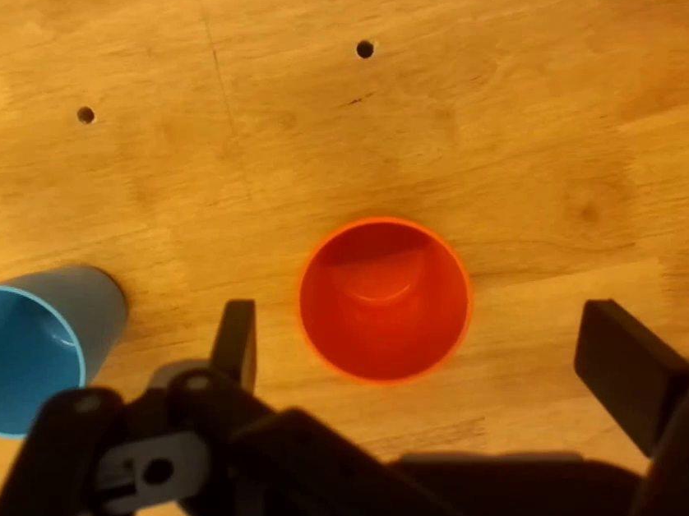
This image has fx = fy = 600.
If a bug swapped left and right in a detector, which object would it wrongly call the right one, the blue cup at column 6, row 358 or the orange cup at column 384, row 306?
the blue cup
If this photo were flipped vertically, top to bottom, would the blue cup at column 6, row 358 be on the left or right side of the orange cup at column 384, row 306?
left
